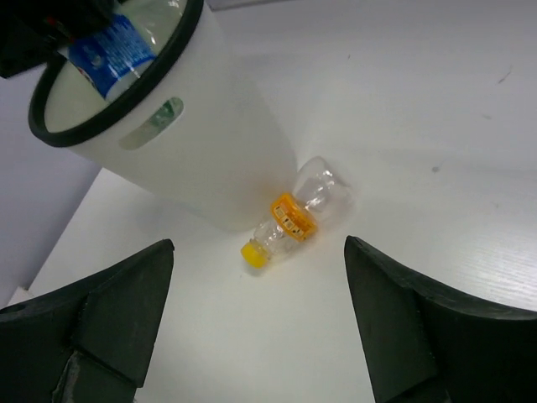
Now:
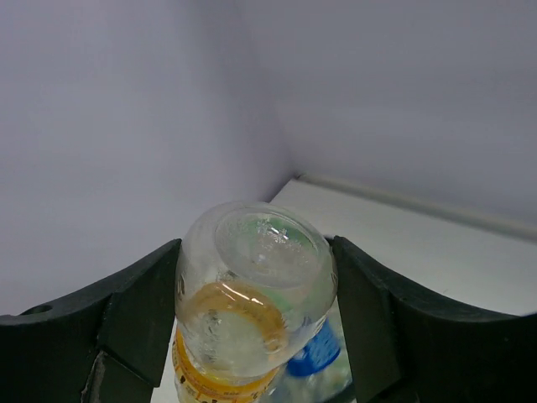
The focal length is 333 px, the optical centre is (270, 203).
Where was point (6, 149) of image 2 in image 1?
out of view
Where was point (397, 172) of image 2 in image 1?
out of view
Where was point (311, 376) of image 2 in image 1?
[114, 88]
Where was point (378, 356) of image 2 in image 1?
on the gripper
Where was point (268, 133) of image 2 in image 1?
out of view
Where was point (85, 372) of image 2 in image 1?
on the gripper
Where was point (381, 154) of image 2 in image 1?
out of view
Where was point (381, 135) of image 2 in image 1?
out of view
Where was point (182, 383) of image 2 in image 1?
moved
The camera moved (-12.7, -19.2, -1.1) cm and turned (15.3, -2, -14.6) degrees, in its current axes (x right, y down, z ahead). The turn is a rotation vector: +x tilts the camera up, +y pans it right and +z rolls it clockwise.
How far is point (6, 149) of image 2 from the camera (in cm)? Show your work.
In image 1: out of view, so can't triangulate
Depth ≈ 44.2 cm
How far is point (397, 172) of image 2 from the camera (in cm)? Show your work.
In image 1: out of view, so can't triangulate
Depth ≈ 70.2 cm
